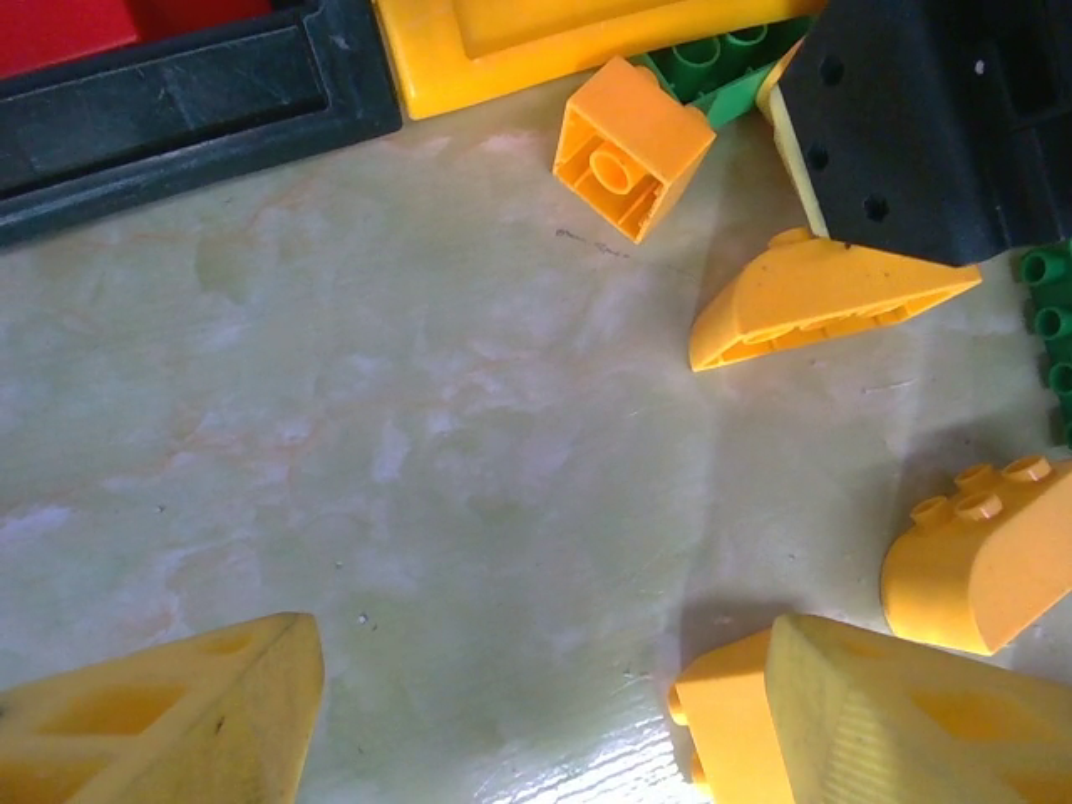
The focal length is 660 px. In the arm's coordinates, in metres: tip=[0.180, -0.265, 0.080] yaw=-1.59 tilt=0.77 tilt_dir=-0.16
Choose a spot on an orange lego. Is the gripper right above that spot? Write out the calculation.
Orange lego: at (721, 712)
Spot straight below the gripper: (508, 591)
Gap right in the image ≈ 0.045 m
Gap up in the image ≈ -0.024 m
Image right, in the arm's axes = (cos(yaw), sin(yaw)) = (cos(-1.59), sin(-1.59)) = (-0.019, -1.000)
Image up, in the arm's axes = (-sin(yaw), cos(yaw)) = (1.000, -0.019)
Move = gap right × image right + gap up × image up = 0.045 × (-0.019, -1.000) + (-0.024) × (1.000, -0.019) = (-0.025, -0.045) m
New position = tip + move = (0.180, -0.265) + (-0.025, -0.045) = (0.155, -0.310) m
Distance to move = √((-0.025)² + (-0.045)²) = 0.051 m
Lined up (within 0.02 m)? 0.051 ≥ 0.02, so no
